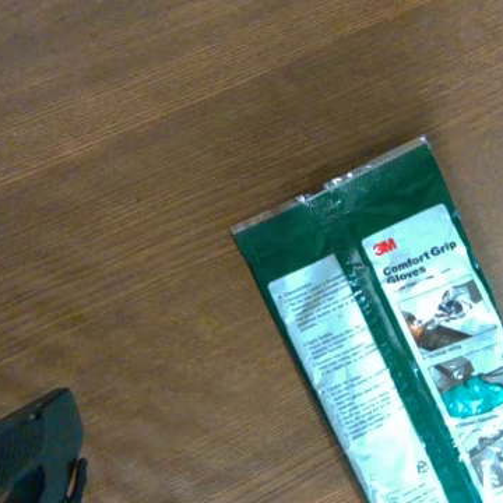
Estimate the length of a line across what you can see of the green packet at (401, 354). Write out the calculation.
True size ≈ 13.1 cm
Edges: (316, 395), (496, 311)
Size in the image = √((496 − 316)² + (395 − 311)²) = 199 px
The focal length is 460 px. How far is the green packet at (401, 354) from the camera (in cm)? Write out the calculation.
Distance from the camera = focal length × true size / size in the image = 460 × 13.1 / 199 = 30.3 cm
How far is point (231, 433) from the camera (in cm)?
30.9
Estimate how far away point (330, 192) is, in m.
0.31
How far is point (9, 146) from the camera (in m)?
0.30
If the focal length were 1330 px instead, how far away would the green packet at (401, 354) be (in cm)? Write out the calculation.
Distance from the camera = focal length × true size / size in the image = 1330 × 13.1 / 199 = 87.6 cm
